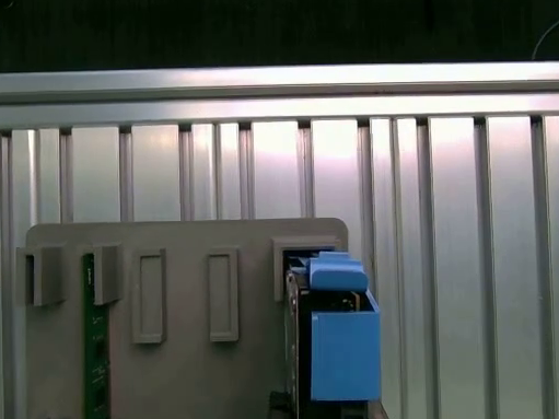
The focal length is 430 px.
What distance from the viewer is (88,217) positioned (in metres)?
0.288

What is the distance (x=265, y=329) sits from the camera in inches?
10.75

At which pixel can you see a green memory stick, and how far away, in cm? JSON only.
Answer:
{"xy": [95, 374], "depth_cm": 25.9}

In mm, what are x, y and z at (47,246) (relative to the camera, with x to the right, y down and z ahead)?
(-141, 23, 267)

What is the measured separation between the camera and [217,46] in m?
1.132

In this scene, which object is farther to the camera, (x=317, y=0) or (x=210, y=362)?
(x=317, y=0)

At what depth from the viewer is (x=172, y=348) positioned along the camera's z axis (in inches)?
10.77

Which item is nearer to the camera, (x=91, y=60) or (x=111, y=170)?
(x=111, y=170)

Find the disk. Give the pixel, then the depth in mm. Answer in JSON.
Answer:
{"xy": [342, 352], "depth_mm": 120}

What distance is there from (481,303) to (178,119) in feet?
0.777

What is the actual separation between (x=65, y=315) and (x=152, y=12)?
1054 mm

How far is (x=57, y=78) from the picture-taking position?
292mm

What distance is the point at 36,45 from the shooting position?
114.2cm

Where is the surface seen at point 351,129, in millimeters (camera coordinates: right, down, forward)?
(48, -53, 290)

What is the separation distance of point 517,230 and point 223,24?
1027 mm

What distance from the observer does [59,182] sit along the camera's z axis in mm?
290

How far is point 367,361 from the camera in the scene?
0.120m

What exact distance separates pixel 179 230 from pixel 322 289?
170mm
